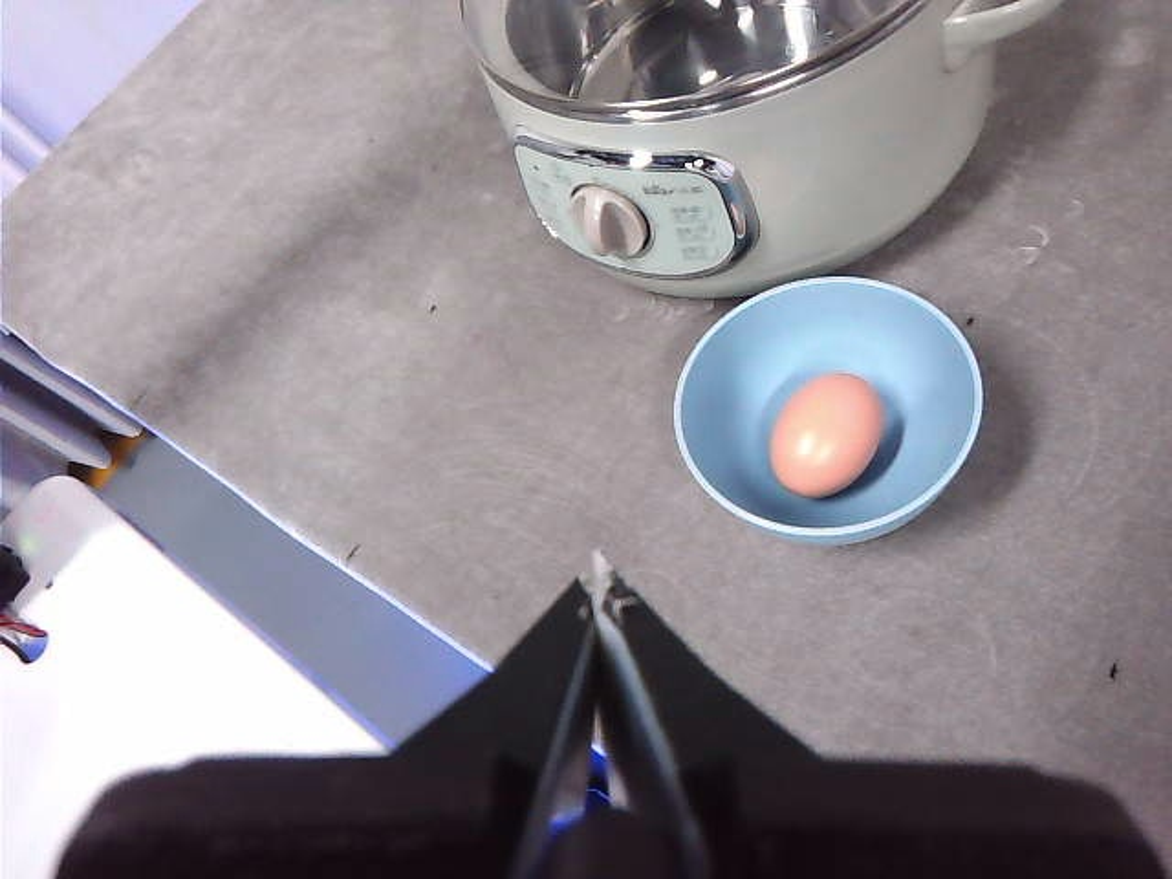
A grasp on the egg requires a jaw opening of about 4.1 cm.
